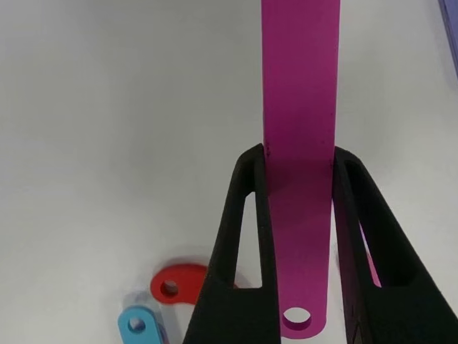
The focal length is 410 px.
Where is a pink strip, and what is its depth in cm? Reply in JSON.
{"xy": [300, 111], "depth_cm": 11.9}
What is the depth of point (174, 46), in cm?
19.8
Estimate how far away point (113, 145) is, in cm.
20.8
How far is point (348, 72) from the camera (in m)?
0.197
